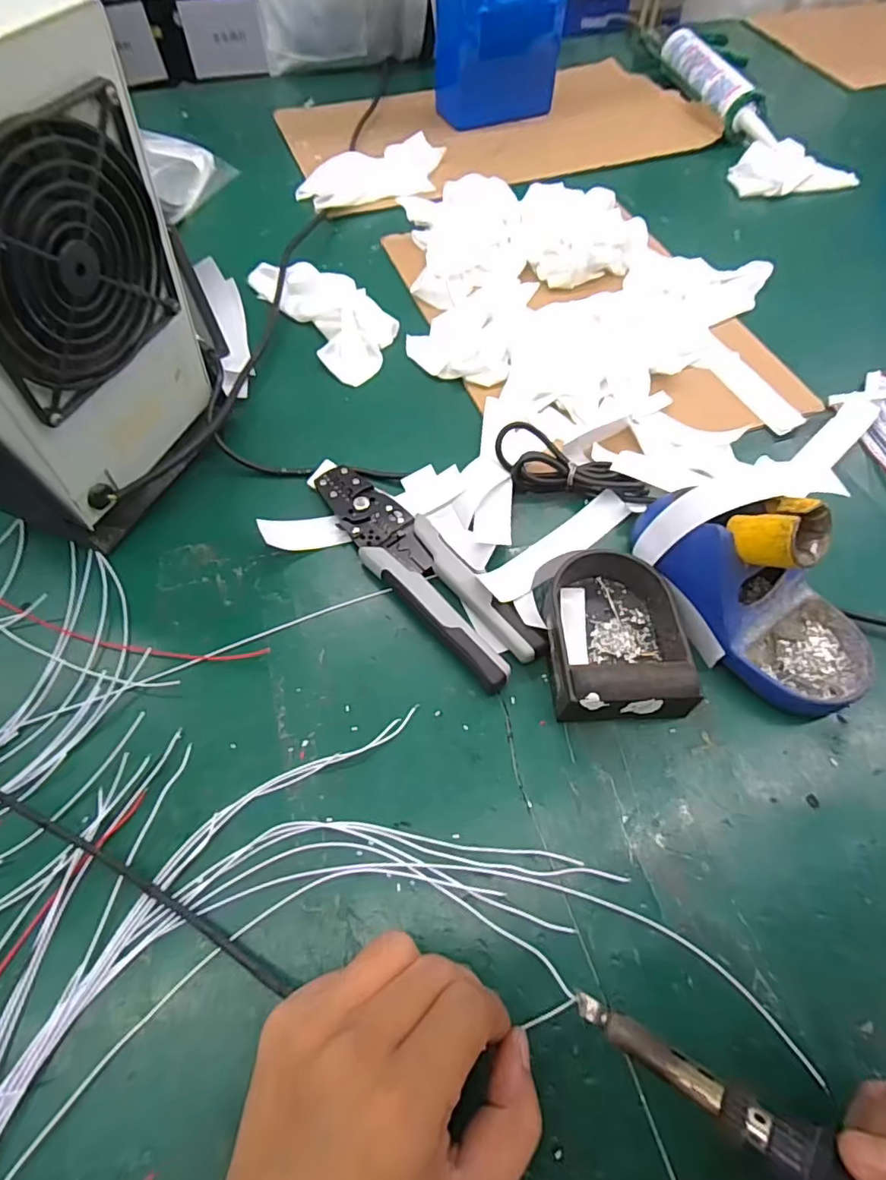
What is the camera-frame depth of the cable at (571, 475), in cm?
40.1
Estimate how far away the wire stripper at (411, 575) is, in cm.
36.5
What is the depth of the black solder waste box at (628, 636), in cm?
33.0
